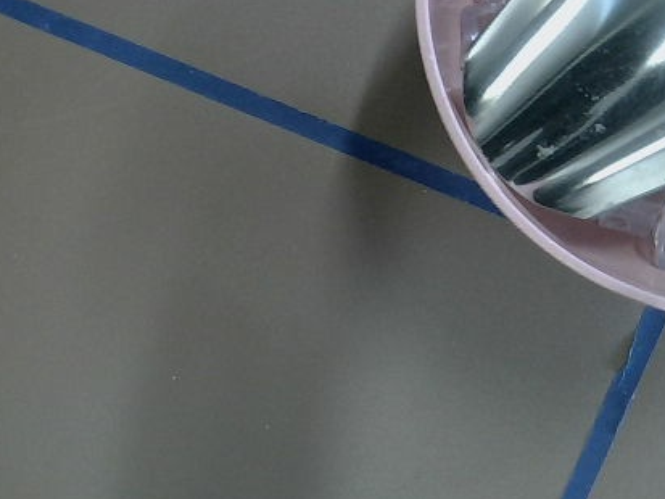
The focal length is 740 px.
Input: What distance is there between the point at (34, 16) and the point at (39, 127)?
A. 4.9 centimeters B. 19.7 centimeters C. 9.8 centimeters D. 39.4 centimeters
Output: A. 4.9 centimeters
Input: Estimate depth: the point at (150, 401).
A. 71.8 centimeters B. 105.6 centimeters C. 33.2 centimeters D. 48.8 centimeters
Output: C. 33.2 centimeters
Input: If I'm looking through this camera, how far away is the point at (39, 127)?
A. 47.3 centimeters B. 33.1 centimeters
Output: B. 33.1 centimeters
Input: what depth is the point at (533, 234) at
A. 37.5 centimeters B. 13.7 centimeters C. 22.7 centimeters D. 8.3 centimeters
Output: C. 22.7 centimeters
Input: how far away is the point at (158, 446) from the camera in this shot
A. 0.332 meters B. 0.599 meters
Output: A. 0.332 meters
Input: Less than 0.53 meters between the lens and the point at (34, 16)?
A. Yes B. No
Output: A. Yes
